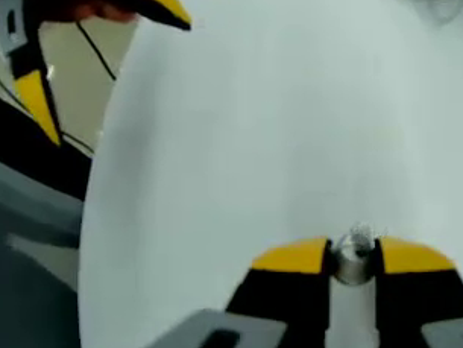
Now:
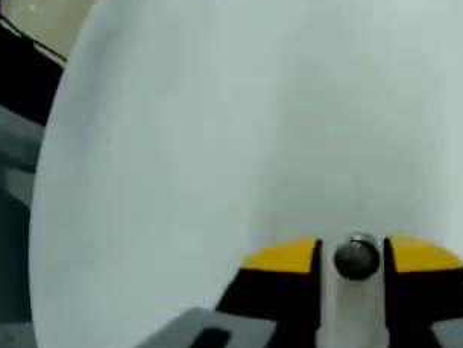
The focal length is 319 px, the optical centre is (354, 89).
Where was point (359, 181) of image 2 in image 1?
[353, 204]
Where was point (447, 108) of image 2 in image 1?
[408, 141]
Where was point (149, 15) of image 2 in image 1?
[165, 104]
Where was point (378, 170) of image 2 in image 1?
[366, 194]
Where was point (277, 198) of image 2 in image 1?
[295, 227]
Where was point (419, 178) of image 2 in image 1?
[396, 194]
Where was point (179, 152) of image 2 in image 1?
[214, 207]
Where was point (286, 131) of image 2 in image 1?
[294, 178]
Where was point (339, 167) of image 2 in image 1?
[337, 197]
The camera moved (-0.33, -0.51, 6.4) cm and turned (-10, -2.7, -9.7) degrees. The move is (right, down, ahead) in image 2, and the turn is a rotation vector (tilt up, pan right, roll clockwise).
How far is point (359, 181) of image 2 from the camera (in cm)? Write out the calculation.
Match in image 1: (353, 204)
Lens distortion: too large to triangulate
Estimated depth: about 15.6 cm
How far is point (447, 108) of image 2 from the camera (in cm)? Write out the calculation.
Match in image 1: (408, 141)
Lens distortion: small
Without the rotation = (408, 141) rotated by (10, 2.7, 9.7) degrees = (418, 95)
Disparity in x = 418 - 447 = -29 px
Pixels from centre = 418 - 354 = 64 px
Depth = (focal length * move right - pixels from centre * move ahead) / disparity = (319 * (-0.33) - 64 * 6.4) / (-29) = (-105.27 - 409.6) / (-29) = -514.87 / (-29) = 17.8 cm
